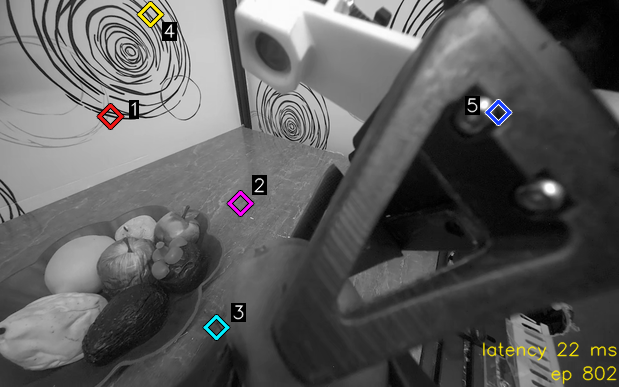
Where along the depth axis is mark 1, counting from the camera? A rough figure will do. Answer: It's roughly 0.53 meters from the lens.
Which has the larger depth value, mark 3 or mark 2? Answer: It would be mark 2.
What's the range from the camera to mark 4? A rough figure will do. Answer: 0.54 meters, roughly.
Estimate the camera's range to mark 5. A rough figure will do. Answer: 0.05 meters or so.
